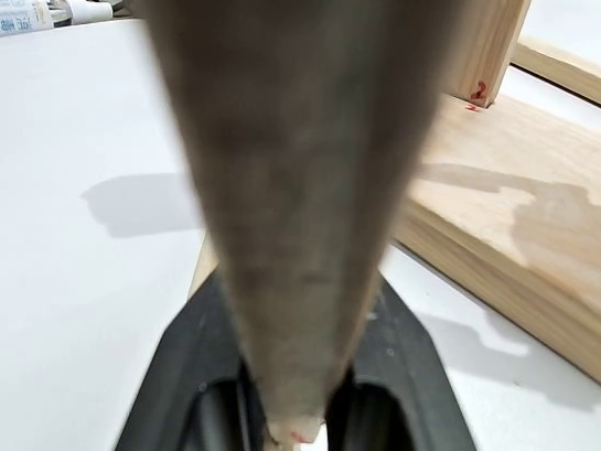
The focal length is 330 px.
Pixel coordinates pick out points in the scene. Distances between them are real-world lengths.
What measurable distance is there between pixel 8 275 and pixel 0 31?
0.27 m

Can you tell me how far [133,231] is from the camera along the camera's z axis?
14.9 cm

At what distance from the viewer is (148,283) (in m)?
0.13

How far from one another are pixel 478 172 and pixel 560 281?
6.1cm

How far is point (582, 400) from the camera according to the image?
0.375 ft

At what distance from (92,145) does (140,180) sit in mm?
45

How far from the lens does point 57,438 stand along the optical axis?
0.306ft

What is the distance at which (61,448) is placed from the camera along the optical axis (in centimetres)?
9.2

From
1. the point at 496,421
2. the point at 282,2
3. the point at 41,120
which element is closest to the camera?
the point at 282,2

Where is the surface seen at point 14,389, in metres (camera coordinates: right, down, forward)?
(-0.087, 0.050, 0.101)

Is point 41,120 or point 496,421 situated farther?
point 41,120

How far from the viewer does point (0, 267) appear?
13.0 cm

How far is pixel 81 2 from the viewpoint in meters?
0.31

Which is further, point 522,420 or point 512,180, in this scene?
point 512,180

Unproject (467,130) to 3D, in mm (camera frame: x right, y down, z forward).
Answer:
(92, -53, 187)

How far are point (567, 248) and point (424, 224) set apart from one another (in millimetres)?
53

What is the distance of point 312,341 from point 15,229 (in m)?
0.16

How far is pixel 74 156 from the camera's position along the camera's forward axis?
18.0 centimetres

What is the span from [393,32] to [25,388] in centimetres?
13.5

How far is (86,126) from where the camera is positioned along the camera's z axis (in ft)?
0.66

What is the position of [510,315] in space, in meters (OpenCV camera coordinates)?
(0.081, 0.035, 0.131)

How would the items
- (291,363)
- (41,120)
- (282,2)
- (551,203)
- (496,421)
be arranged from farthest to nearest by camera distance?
1. (41,120)
2. (551,203)
3. (496,421)
4. (291,363)
5. (282,2)

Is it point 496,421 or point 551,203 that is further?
point 551,203
